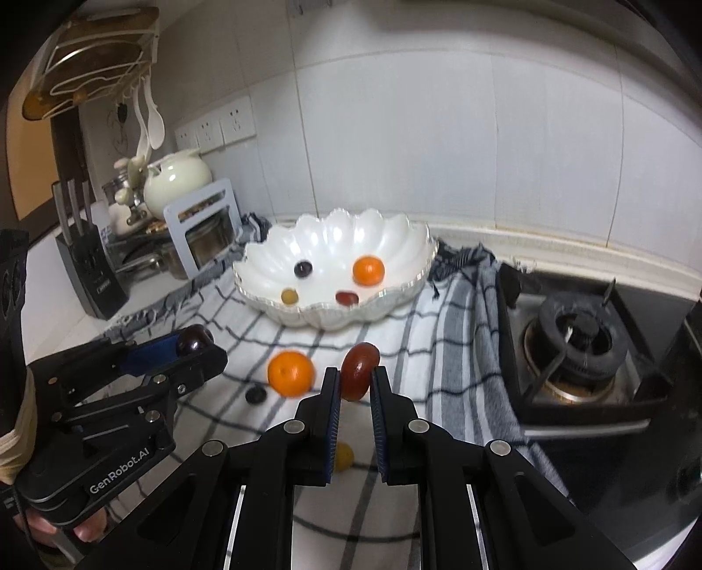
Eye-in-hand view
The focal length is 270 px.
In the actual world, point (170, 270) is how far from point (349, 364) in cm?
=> 55.7 cm
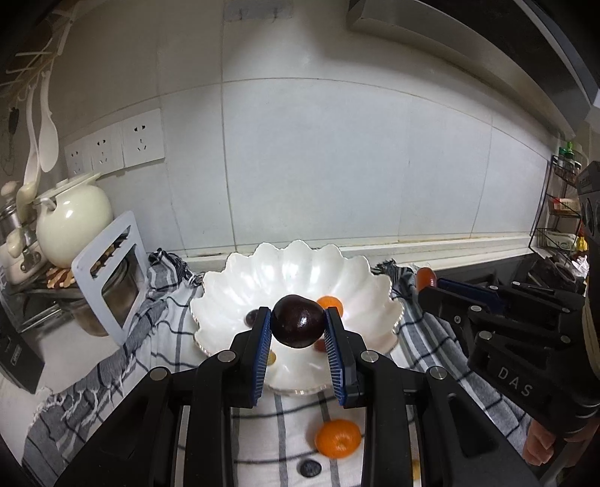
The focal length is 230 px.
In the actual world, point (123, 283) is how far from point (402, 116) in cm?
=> 56.9 cm
